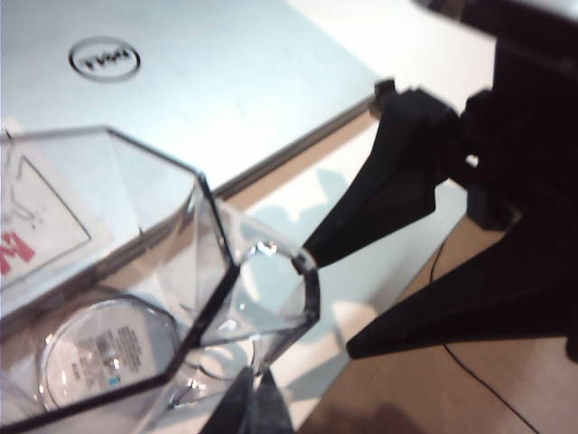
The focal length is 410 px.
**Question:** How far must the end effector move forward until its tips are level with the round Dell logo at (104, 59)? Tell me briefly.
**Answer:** Something like 199 millimeters.

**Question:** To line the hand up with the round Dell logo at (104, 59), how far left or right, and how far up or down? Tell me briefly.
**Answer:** The move is 109 millimeters left and 42 millimeters up.

